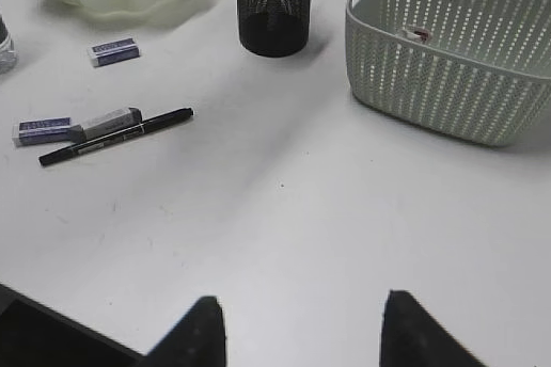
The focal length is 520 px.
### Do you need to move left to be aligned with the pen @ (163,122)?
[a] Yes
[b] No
a

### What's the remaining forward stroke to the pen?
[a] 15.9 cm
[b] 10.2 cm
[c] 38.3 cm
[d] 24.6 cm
c

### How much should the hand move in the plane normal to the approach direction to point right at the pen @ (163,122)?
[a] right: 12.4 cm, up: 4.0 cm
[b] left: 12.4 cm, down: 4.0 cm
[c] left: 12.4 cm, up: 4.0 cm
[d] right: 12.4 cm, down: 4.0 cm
b

